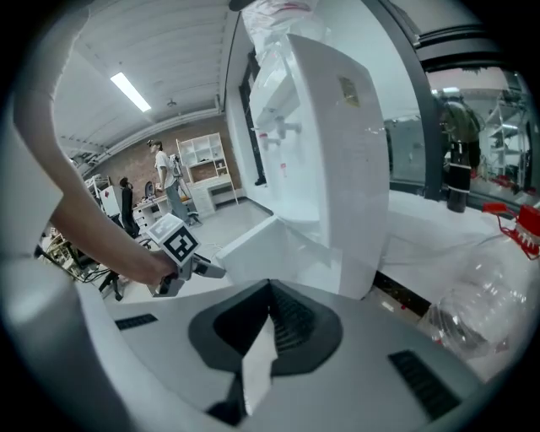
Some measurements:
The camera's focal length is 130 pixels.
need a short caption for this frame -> Fisheye gripper view of a workspace
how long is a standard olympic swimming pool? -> 50 metres
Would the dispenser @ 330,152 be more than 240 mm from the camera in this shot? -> No
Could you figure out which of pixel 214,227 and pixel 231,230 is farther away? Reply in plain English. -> Probably pixel 214,227.
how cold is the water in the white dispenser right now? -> Can't tell the water temperature from a photo.
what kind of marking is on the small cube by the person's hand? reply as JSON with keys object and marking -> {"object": "cube", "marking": "black and white square fiducial-style pattern"}
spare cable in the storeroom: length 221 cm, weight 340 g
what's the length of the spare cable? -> 221 cm
